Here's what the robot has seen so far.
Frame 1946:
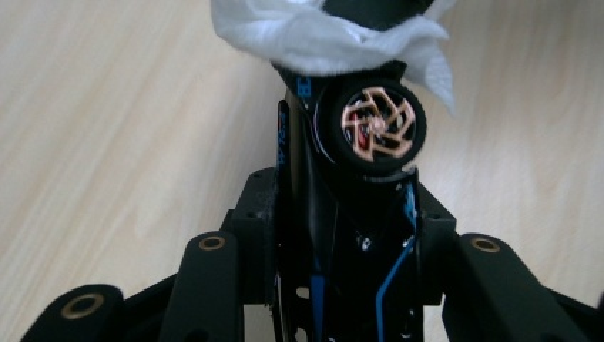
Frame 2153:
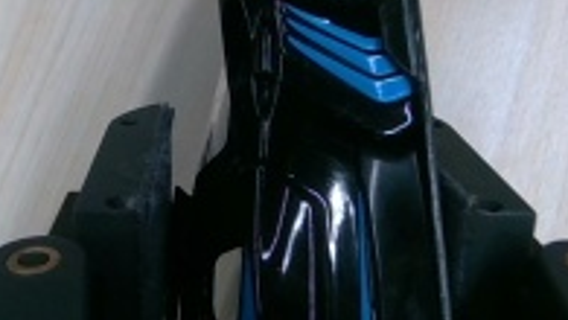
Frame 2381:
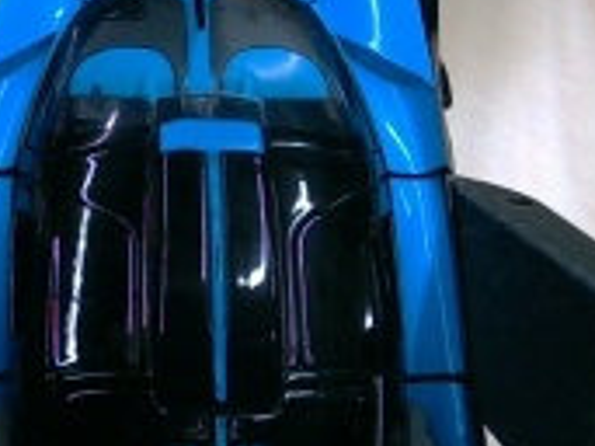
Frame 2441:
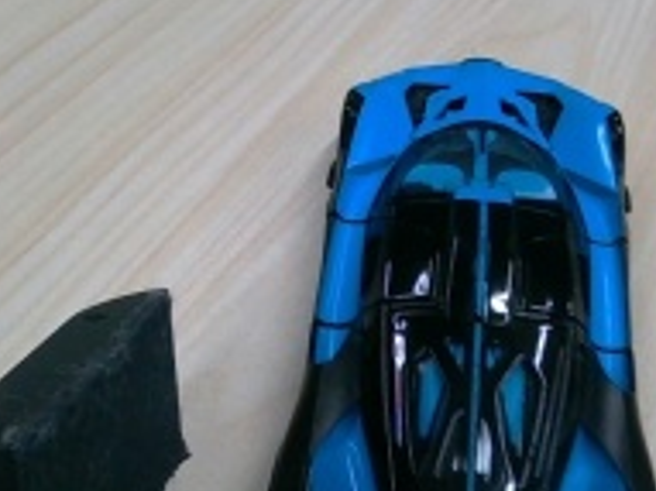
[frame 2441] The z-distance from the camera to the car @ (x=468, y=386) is 5.0 inches.
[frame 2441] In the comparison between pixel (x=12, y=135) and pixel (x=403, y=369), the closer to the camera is pixel (x=403, y=369).
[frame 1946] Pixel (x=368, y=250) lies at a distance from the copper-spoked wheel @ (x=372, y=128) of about 1.1 inches.
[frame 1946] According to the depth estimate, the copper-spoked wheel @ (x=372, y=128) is 2.8 inches from the camera.
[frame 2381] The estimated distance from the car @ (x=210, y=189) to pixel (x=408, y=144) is 1.0 inches.
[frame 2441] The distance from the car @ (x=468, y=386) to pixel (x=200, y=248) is 3.3 inches.
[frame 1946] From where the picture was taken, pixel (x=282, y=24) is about 2.4 inches away.
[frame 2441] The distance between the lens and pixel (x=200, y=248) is 7.4 inches.
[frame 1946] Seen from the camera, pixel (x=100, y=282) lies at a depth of 5.9 inches.
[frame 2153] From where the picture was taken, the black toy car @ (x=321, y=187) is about 2.8 inches away.
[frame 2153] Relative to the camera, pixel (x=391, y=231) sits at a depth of 2.8 inches.
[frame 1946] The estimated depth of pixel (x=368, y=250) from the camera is 2.9 inches.
